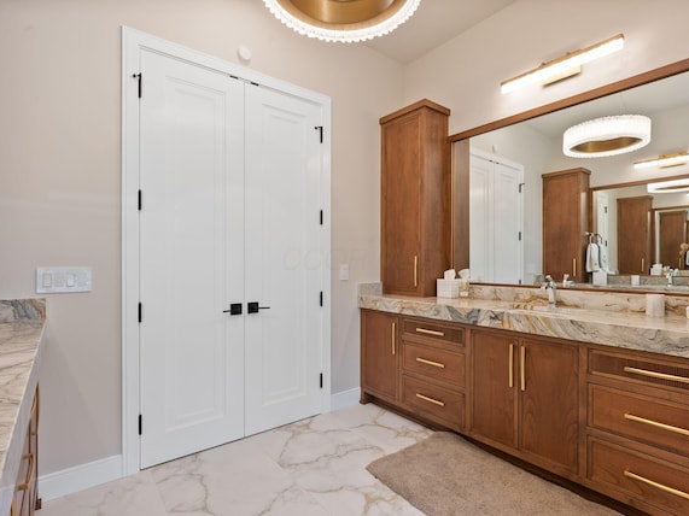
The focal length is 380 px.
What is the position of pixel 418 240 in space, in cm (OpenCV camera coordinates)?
(59, -14, 303)

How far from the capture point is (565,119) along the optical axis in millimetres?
2453

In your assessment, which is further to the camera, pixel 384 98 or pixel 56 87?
pixel 384 98

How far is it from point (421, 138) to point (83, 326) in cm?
256

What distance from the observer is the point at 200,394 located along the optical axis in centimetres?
239

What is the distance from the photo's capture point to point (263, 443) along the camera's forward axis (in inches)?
98.2

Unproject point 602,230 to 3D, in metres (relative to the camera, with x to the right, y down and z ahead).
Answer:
(1.60, -0.17, 2.29)

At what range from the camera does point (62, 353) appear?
6.54ft

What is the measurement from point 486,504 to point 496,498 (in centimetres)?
8

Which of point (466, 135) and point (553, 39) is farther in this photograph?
point (466, 135)

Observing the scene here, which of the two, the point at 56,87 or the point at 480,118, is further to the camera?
the point at 480,118

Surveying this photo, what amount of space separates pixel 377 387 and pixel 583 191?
2058 mm

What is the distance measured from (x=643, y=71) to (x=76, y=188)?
3.16 m

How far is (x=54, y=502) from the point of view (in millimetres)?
1932

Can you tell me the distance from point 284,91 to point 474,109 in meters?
1.49

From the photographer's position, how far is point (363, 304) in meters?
3.12

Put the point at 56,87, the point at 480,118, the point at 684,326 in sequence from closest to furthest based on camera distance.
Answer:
the point at 684,326 < the point at 56,87 < the point at 480,118

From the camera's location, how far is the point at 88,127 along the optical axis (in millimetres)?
2056

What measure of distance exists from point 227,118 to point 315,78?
0.84 meters

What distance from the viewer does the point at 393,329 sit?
2884mm

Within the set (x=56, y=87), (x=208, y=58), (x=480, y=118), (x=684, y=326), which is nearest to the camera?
(x=684, y=326)

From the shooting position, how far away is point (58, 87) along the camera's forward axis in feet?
6.51

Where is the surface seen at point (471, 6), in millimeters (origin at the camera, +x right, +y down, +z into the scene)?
(934, -1850, 2768)
